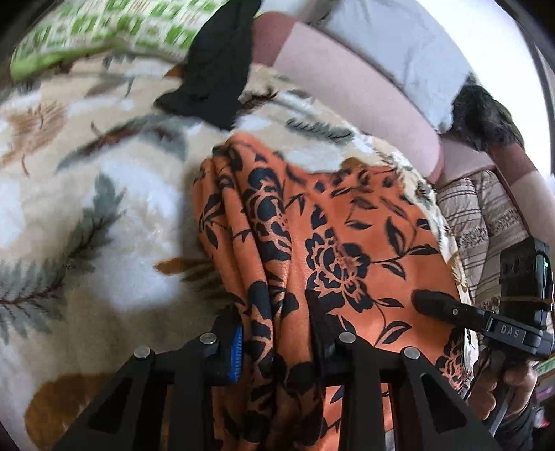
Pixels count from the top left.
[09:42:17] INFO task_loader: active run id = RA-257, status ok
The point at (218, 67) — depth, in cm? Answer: 26.7
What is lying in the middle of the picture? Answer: A bunched-up patterned cloth
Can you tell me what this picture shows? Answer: Black gripper fingers reach toward a crumpled orange cloth with dark leaf shapes, lying on a plant-patterned cover with other fabrics and cushion-like items behind it.
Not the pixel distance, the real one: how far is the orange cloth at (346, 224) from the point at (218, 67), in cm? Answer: 30.1
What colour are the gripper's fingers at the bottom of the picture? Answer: Black
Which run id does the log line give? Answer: The log line gives the run id RA-257.
